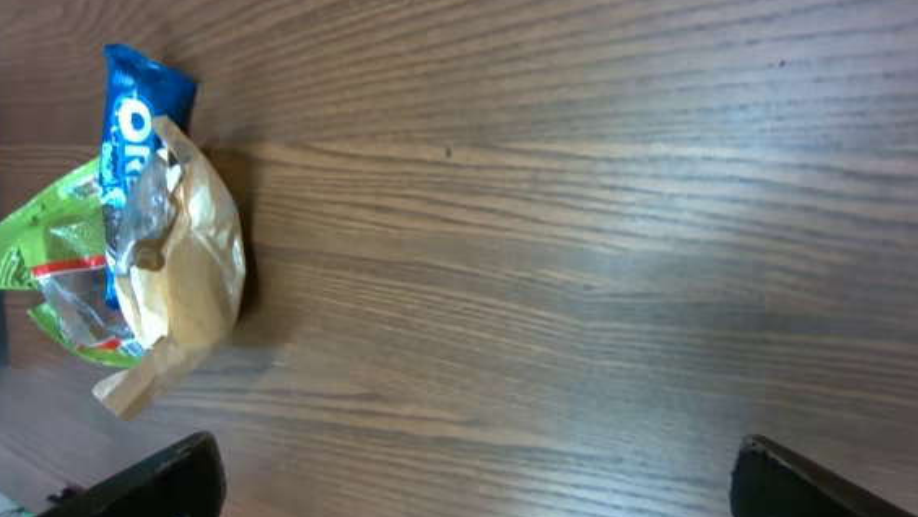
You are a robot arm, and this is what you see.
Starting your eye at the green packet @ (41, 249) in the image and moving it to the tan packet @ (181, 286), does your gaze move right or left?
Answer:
Right.
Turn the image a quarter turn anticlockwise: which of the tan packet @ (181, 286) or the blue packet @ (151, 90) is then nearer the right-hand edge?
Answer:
The tan packet.
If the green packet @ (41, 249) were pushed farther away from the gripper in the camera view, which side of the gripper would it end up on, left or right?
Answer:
Left.
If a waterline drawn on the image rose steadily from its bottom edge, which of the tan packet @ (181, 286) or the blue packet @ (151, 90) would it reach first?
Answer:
The tan packet.
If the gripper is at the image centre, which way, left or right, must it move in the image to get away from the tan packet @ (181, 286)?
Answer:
Right.
